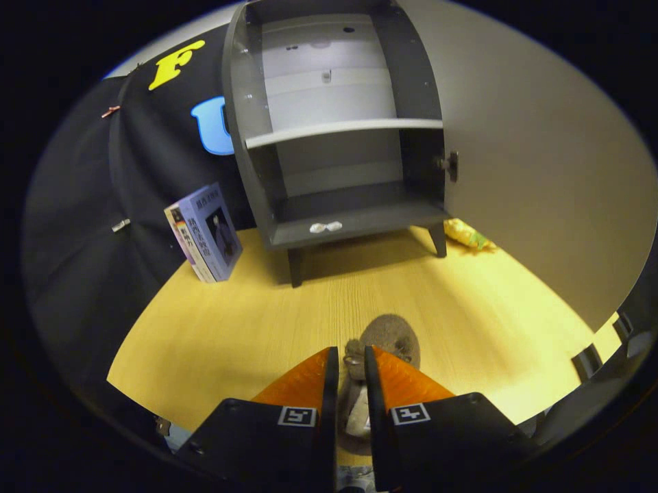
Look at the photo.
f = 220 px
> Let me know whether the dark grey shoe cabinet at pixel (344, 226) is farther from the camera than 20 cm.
yes
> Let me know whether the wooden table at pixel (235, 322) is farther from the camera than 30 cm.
yes
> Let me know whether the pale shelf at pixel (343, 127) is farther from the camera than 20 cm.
yes
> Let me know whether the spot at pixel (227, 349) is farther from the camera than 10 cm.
yes
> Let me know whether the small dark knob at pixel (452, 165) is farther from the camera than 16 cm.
yes
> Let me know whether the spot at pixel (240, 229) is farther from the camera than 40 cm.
yes
